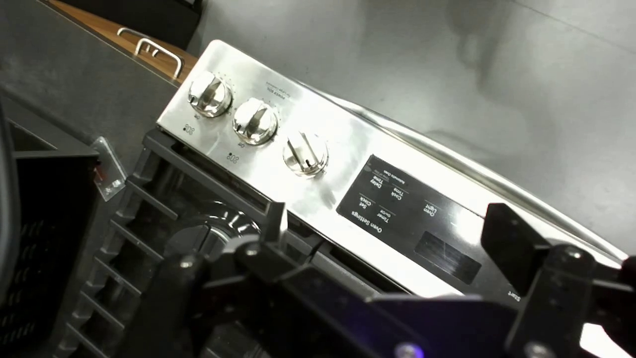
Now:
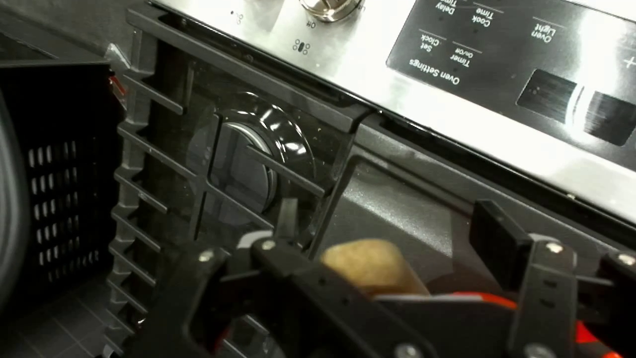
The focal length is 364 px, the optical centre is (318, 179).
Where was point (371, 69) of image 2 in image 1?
[326, 212]
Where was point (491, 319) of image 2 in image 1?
on the gripper
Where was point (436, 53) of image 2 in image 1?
[368, 210]
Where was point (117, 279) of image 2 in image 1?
[63, 354]
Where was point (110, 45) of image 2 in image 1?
[100, 138]
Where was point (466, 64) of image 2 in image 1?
[386, 221]
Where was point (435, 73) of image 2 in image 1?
[367, 223]
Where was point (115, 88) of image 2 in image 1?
[96, 176]
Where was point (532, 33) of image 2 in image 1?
[424, 209]
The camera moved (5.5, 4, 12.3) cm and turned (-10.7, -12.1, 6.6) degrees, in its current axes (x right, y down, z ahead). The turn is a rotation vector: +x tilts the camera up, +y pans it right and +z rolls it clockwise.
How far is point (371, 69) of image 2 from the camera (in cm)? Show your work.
In image 1: (326, 212)
Lens distortion: small
Without the rotation = (326, 212) rotated by (10.7, 12.1, -6.6) degrees = (404, 138)
Shift in y = 138 - 69 = 69 px
Pixels from centre = 138 - 179 = -41 px
Depth = (focal length * move down - pixels from centre * move ahead) / shift = (364 * 4 - (-41) * 12.3) / 69 = (1456 - (-504.3)) / 69 = 1960.3 / 69 = 28.4 cm
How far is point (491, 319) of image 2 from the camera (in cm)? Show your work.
In image 1: it moves with the camera, so can't triangulate
Depth by eye: about 8.9 cm
